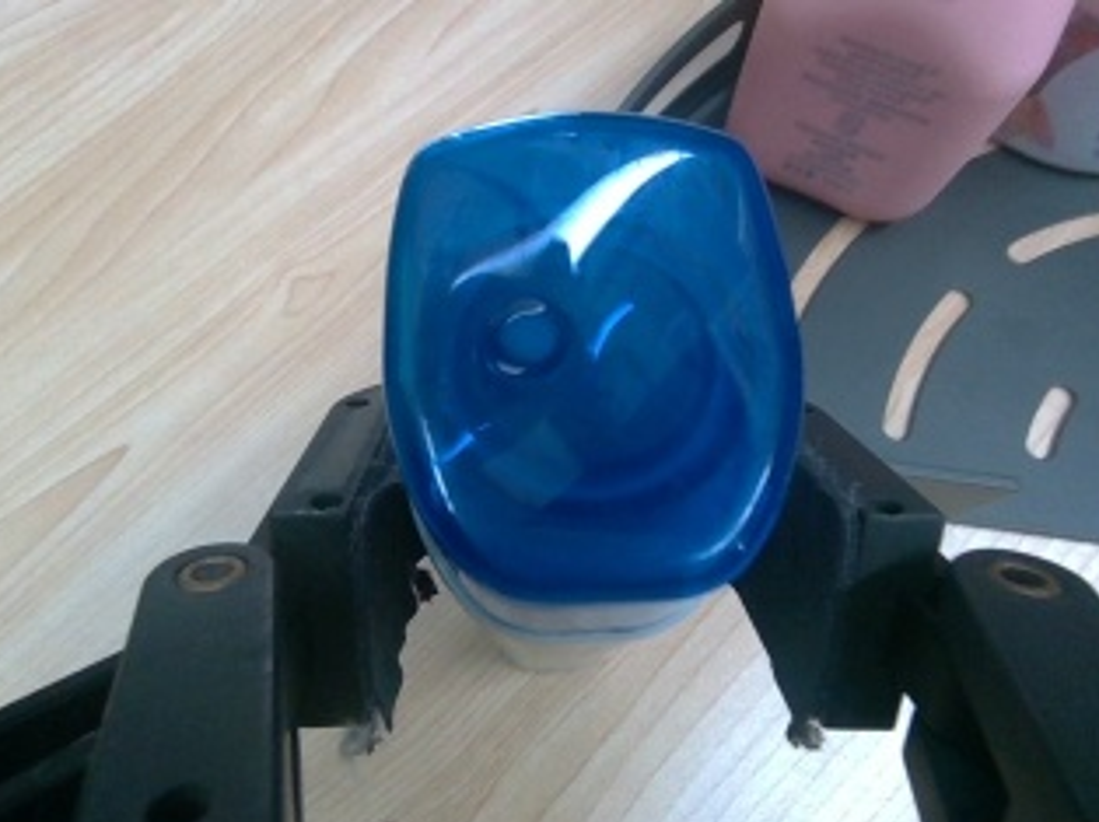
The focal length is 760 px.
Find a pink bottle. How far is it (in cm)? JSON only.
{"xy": [883, 82], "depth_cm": 19.1}
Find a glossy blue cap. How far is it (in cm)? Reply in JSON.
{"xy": [642, 397], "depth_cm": 7.5}
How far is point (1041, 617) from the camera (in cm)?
6.5
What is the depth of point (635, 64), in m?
0.27
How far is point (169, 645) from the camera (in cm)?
6.2
